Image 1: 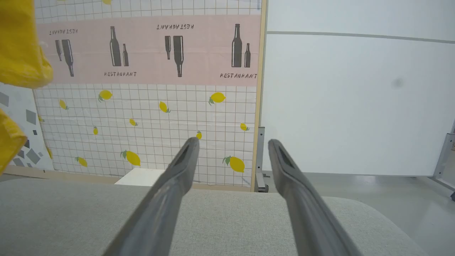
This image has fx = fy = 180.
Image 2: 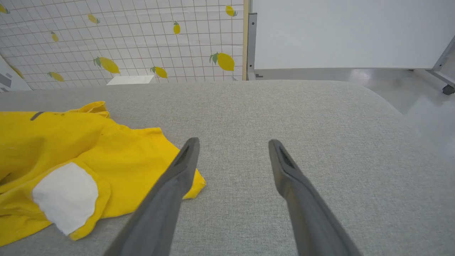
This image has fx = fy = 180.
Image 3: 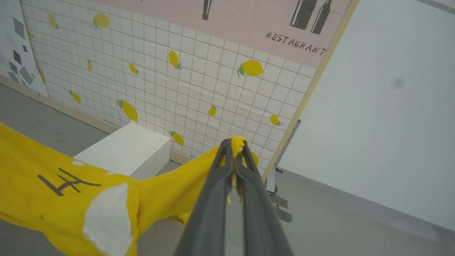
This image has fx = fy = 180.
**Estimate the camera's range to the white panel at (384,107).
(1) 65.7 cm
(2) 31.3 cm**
(1) 65.7 cm

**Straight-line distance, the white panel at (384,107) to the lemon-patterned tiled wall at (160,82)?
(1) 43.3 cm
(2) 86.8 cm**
(2) 86.8 cm

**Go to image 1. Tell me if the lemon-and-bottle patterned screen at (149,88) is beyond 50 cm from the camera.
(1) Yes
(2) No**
(1) Yes

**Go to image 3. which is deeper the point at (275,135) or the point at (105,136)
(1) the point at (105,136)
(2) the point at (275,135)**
(1) the point at (105,136)

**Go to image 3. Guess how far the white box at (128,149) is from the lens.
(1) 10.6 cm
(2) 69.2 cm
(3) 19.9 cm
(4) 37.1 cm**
(2) 69.2 cm

